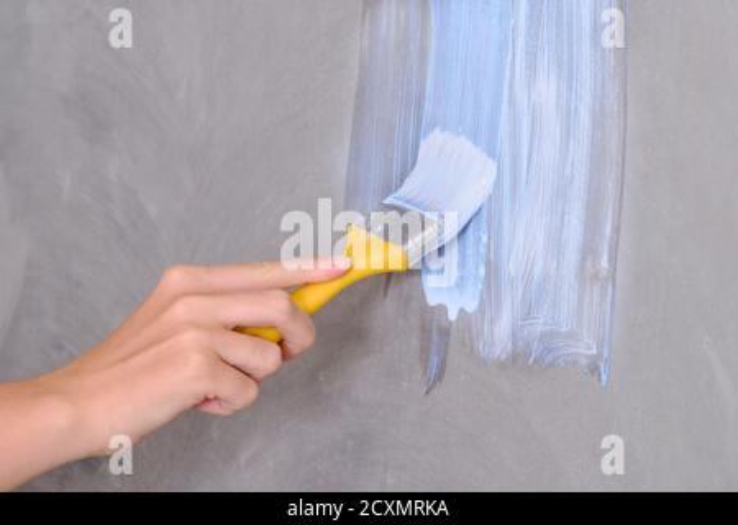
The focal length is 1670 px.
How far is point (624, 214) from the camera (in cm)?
72.1
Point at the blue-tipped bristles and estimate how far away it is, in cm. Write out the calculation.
Position in the image: (446, 182)
Edge pixels: (427, 246), (473, 145)
Apparent size = sqrt((473 - 427)^2 + (246 - 145)^2) = 111 px
True size: about 5.0 cm
Depth = focal length * true size / apparent size = 1670 * 5.0 / 111 = 75.2 cm
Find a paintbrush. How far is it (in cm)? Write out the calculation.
Position in the image: (410, 219)
Edge pixels: (269, 340), (482, 153)
Apparent size = sqrt((482 - 269)^2 + (340 - 153)^2) = 283 px
True size: about 12.5 cm
Depth = focal length * true size / apparent size = 1670 * 12.5 / 283 = 73.8 cm
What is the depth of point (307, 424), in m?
0.790
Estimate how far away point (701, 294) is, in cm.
71.6
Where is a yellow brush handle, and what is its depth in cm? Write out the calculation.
Position in the image: (363, 268)
Edge pixels: (253, 335), (392, 243)
Apparent size = sqrt((392 - 253)^2 + (335 - 243)^2) = 167 px
True size: about 7.2 cm
Depth = focal length * true size / apparent size = 1670 * 7.2 / 167 = 72.0 cm
